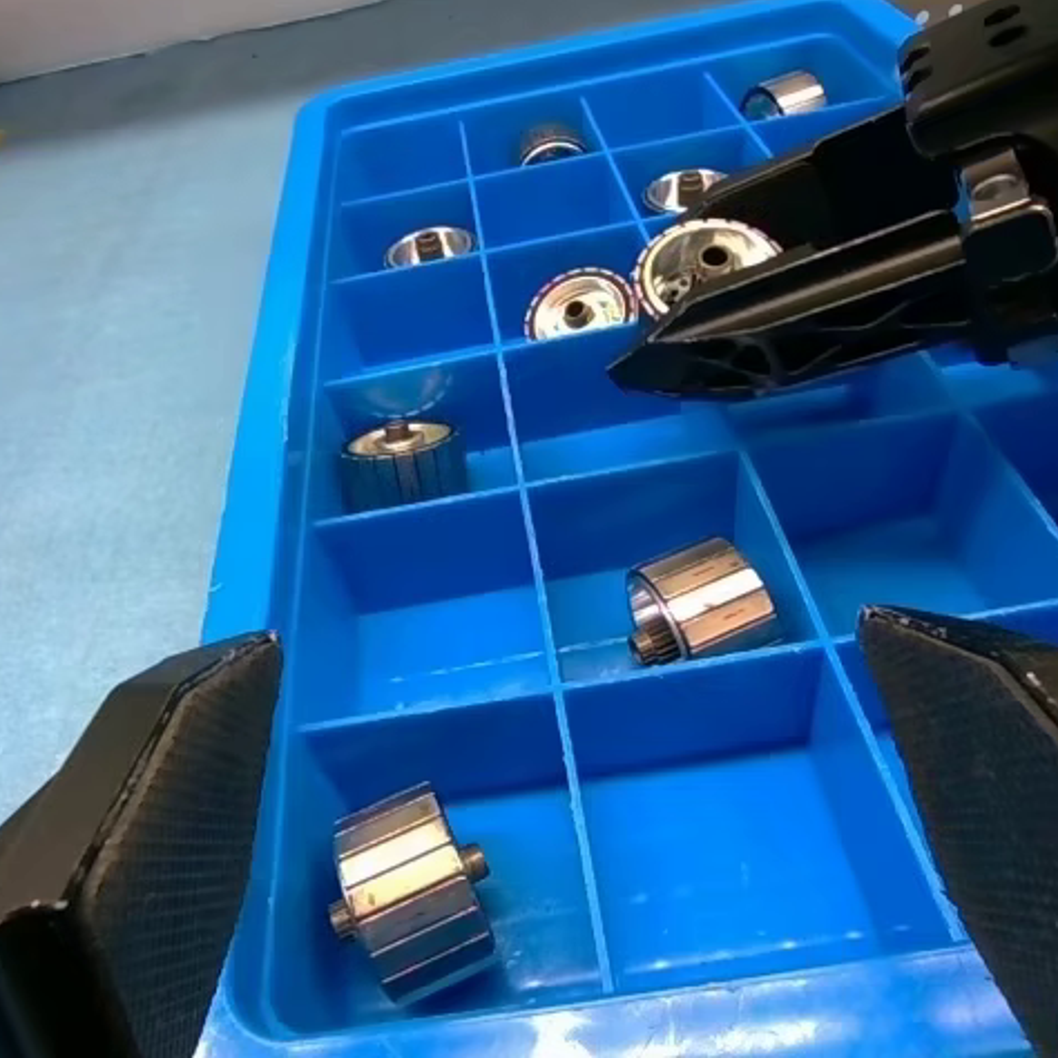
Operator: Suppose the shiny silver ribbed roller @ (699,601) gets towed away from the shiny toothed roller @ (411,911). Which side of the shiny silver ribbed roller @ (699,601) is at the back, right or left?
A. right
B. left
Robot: B.
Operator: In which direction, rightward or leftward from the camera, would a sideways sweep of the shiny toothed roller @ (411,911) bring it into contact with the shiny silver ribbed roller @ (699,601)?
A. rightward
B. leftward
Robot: A.
